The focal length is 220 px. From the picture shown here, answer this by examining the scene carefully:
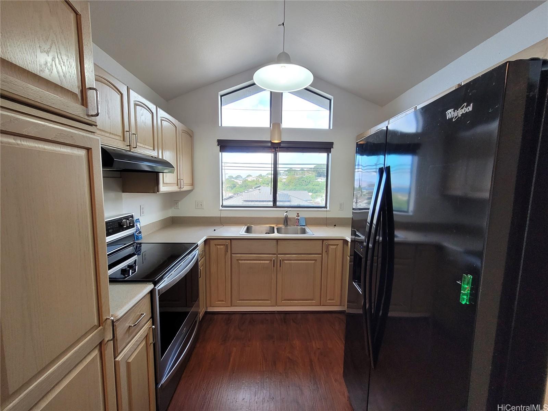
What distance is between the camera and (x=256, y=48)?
232 centimetres

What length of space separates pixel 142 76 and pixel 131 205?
126 cm

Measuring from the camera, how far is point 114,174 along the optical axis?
1847 mm

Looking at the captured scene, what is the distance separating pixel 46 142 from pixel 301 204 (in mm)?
2690

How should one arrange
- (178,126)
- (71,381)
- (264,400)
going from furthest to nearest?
(178,126) > (264,400) > (71,381)

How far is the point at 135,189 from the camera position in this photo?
1.96 metres

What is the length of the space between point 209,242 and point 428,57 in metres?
2.61

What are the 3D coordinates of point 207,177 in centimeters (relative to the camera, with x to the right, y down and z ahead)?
(-89, -37, 294)

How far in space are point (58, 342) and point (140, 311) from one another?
536 mm

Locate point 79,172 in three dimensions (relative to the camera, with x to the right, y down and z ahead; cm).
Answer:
(-62, -11, 71)

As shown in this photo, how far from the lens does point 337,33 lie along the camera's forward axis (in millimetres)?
1889

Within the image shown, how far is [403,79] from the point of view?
2.22 m

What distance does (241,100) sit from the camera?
9.67 ft

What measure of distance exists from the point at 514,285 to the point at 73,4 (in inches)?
58.6

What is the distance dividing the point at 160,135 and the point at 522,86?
87.8 inches

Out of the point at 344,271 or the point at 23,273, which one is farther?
the point at 344,271

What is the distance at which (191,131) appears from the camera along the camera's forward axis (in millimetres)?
2764

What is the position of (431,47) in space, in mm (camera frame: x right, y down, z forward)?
(1238, -1238, 1734)

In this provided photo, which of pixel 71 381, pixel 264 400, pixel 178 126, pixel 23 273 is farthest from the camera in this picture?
pixel 178 126

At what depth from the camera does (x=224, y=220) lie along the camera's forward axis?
298cm

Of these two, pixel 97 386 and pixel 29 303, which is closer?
pixel 29 303

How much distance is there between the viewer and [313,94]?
117 inches

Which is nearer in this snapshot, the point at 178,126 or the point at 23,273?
the point at 23,273
